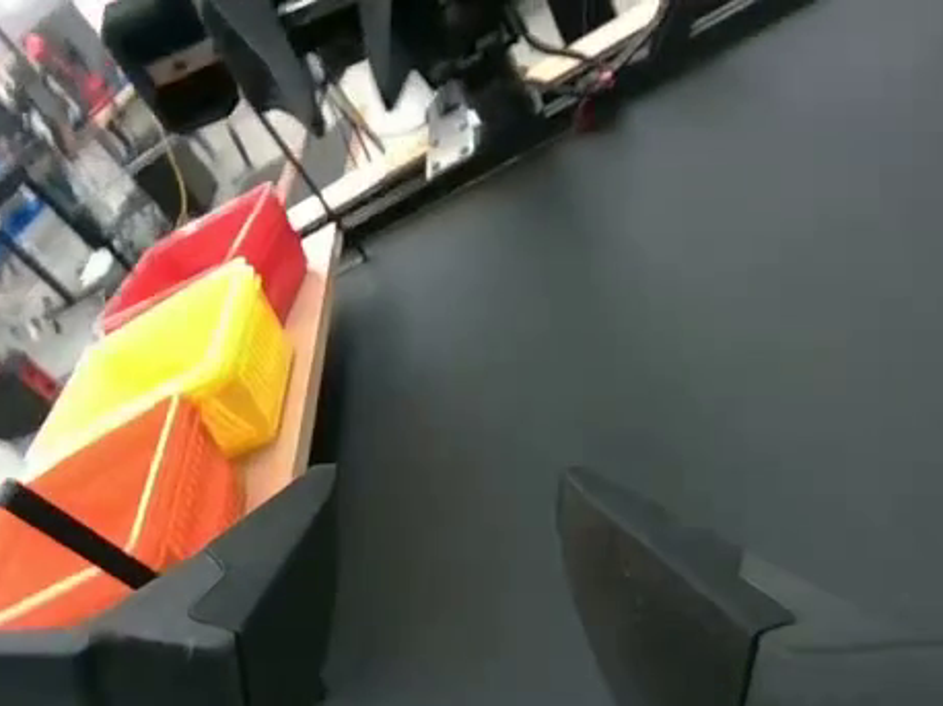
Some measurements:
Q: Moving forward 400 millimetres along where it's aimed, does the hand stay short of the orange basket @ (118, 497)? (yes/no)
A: no
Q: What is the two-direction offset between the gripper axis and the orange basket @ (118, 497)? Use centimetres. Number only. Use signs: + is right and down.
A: [-17, 15]
